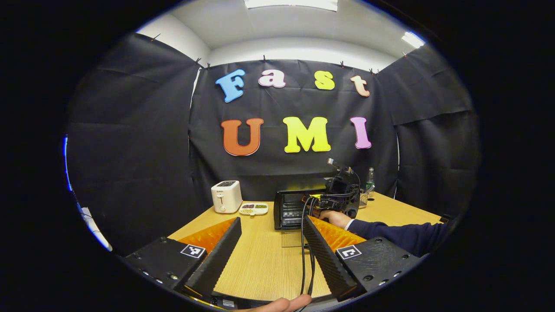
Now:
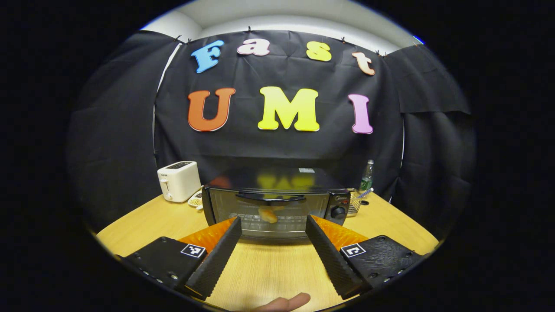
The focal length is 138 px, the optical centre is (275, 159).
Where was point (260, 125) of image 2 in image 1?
[286, 150]
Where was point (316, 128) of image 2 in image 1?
[328, 148]
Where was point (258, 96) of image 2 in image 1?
[282, 125]
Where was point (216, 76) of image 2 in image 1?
[243, 106]
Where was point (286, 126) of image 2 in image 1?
[306, 149]
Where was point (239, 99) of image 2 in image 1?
[267, 127]
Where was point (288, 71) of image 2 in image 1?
[302, 102]
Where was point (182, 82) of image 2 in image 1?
[212, 109]
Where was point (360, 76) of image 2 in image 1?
[358, 99]
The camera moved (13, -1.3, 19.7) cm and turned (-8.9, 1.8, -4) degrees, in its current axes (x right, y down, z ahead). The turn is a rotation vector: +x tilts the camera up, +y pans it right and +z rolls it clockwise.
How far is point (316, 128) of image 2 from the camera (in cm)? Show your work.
Same point in image 1: (328, 148)
Lens distortion: too large to triangulate
Depth by eye ≈ 67.5 cm
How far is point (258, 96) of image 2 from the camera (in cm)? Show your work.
Same point in image 1: (282, 125)
Lens distortion: too large to triangulate
Depth by eye ≈ 64.5 cm
